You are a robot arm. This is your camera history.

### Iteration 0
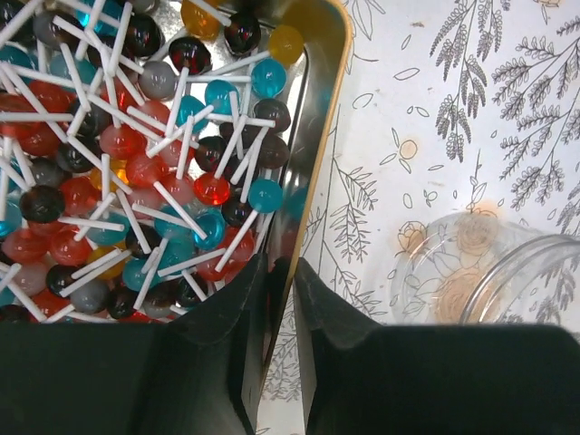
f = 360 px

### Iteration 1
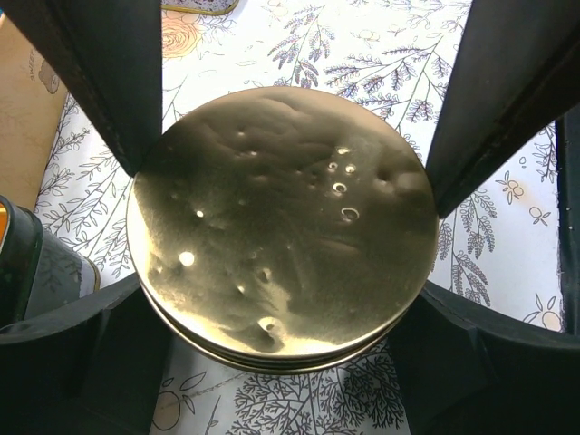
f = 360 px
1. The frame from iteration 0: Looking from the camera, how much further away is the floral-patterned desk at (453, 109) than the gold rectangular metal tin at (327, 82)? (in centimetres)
4.7cm
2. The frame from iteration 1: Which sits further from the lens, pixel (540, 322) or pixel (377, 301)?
Pixel (540, 322)
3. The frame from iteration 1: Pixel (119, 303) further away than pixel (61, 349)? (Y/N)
Y
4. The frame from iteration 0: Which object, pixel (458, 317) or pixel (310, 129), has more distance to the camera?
Pixel (458, 317)
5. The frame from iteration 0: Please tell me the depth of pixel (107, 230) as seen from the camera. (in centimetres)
13.2cm
